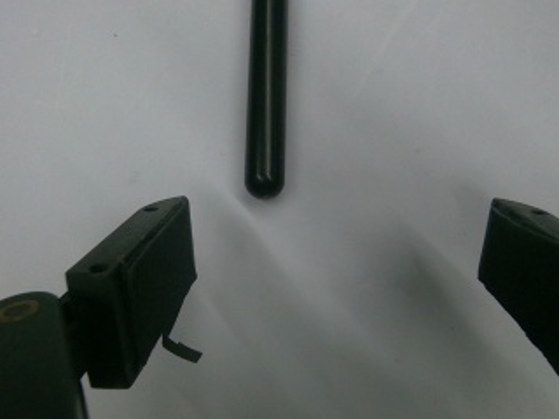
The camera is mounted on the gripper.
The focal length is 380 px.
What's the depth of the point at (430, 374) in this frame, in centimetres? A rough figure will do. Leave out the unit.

11

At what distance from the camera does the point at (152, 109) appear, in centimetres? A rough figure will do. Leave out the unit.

12

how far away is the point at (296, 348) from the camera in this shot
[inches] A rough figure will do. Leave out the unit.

4

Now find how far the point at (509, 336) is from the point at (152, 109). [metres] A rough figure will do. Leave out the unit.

0.13

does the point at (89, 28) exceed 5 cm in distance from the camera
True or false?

true

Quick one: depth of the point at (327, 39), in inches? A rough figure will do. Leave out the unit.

5

